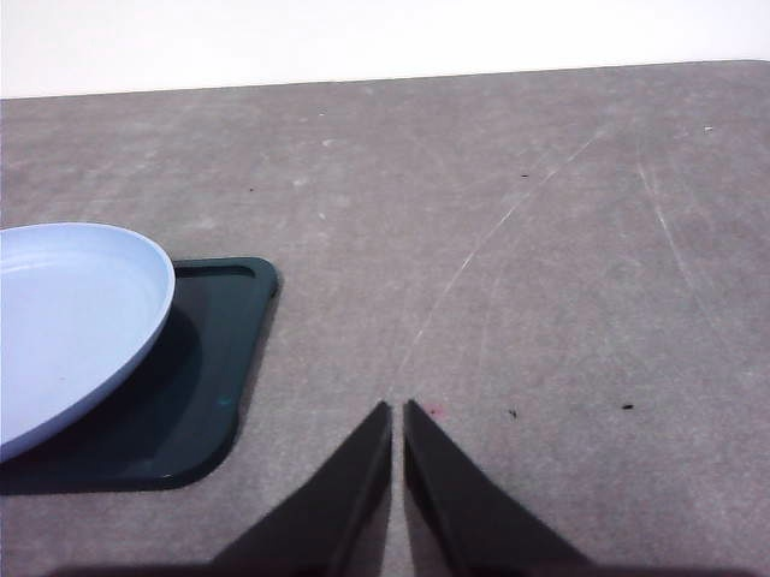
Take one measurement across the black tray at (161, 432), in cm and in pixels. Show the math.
Physical size ≈ 15.1 cm
Edges: (88, 490), (274, 273)
Size in pixels = √((274 − 88)² + (490 − 273)²) = 286 px
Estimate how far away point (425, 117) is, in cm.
56.0
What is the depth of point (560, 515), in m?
0.212
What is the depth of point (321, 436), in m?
0.247
